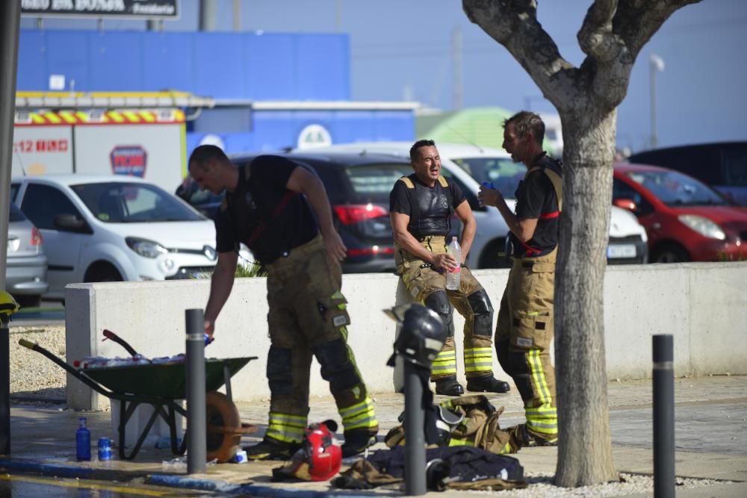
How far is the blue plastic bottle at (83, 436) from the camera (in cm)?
1628.1
